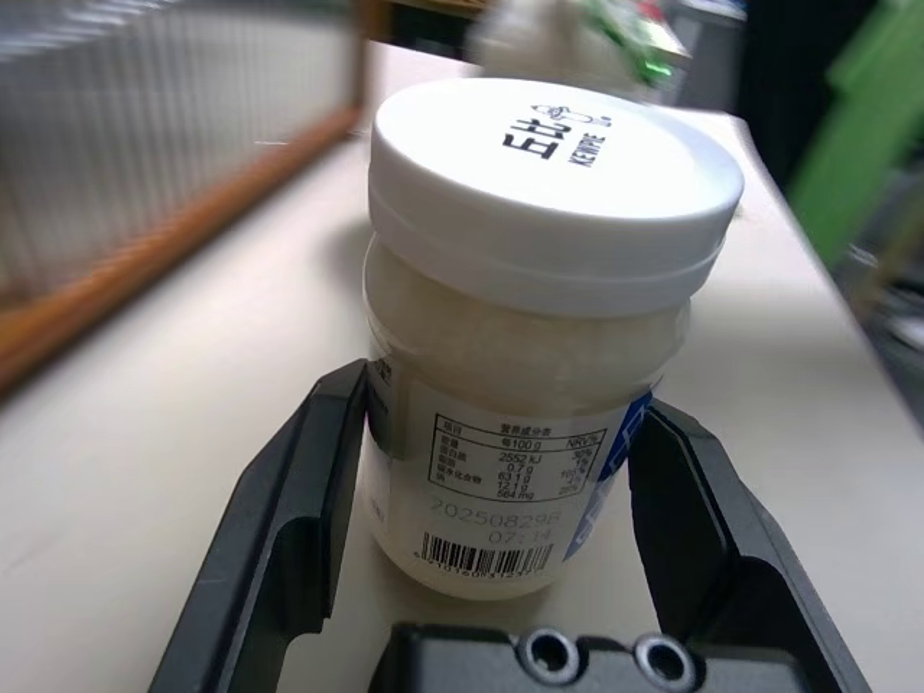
Input: Give me the width of the white jar, please. Give it in metres. Digits only.
Output: 0.045
Input: The white jar — how long is it? Give it in metres. Digits only.
Output: 0.098
